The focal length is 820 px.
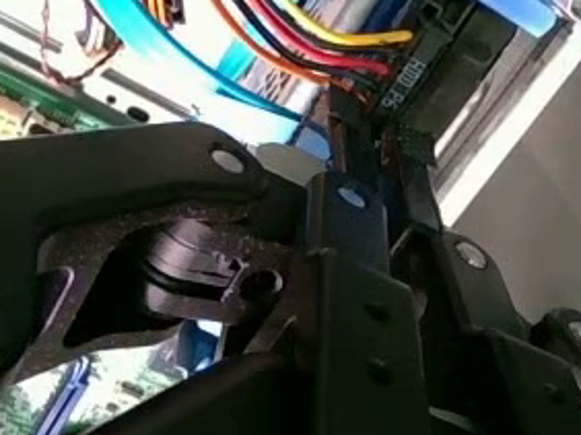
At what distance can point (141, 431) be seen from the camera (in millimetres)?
74

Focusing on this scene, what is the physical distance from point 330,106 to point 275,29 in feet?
0.06

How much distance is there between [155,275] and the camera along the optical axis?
0.11 metres

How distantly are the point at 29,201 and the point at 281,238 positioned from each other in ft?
0.13

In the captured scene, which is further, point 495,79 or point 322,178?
point 495,79

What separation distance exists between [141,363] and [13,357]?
1.022 feet

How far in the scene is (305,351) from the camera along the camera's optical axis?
0.09m

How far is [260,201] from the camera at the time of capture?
0.373ft

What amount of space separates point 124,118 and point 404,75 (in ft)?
0.61

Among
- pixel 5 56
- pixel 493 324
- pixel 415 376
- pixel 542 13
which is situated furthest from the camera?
pixel 5 56

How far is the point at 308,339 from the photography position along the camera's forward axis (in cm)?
8.8

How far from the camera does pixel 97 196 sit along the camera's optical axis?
0.297 feet

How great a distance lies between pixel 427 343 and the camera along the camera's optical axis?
11.4 centimetres

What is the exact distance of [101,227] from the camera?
91 mm

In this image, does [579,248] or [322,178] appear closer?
[322,178]

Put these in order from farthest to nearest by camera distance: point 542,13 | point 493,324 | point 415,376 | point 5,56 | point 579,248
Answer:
point 5,56 > point 579,248 > point 542,13 > point 493,324 > point 415,376

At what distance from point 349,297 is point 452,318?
2.3cm

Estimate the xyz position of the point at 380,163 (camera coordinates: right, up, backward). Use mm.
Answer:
(16, 10, -147)

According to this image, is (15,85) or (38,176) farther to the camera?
(15,85)

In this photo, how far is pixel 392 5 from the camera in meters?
0.16

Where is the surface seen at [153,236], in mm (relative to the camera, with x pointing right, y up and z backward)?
(-18, -2, -107)

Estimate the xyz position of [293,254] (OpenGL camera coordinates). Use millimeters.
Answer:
(0, -5, -110)
